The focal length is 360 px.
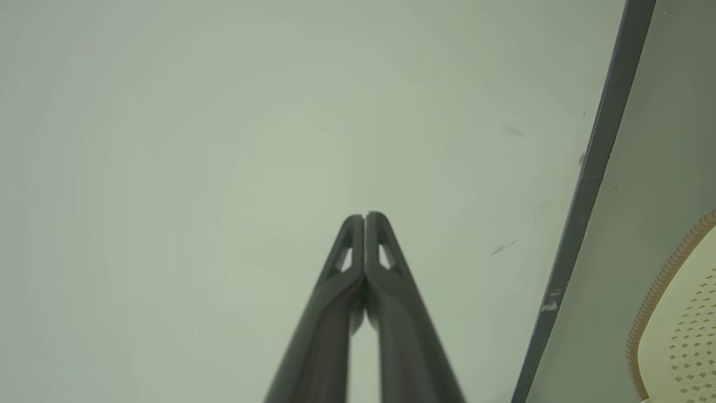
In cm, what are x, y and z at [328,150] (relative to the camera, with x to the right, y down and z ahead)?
(-4.3, -7.6, 53.8)

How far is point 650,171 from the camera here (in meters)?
0.497

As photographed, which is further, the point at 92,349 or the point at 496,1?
the point at 92,349

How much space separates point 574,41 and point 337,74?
34.7 cm

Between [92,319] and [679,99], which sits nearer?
[679,99]

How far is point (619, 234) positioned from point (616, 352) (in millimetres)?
205

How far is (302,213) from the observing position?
57.3cm

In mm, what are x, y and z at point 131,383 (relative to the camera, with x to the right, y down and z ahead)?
(-439, 354, 667)

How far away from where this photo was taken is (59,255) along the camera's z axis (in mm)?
530

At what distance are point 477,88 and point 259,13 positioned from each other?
1.064 feet

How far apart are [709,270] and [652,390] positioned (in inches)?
5.90

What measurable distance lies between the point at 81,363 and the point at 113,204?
34.9cm

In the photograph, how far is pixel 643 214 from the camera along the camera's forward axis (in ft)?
1.687

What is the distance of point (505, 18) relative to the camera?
1.641 feet

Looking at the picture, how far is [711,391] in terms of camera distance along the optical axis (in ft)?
1.268

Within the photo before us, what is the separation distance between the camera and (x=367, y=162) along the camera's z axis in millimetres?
550

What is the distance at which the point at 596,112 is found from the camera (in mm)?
592

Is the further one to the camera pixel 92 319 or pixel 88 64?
pixel 92 319

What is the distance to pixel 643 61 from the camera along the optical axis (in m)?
0.486

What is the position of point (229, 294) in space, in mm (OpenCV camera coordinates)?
(-223, 162, 619)

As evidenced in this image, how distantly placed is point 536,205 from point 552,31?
27.7 cm
